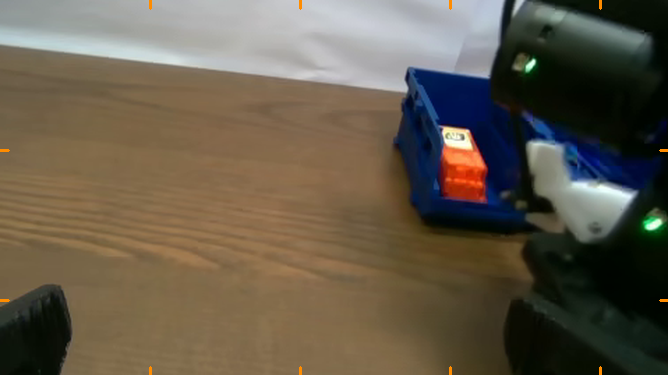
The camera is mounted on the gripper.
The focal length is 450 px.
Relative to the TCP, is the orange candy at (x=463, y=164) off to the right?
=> Yep
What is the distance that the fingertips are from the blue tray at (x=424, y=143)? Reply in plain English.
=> My estimate: 34.0 cm.
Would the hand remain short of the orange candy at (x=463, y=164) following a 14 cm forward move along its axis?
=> Yep
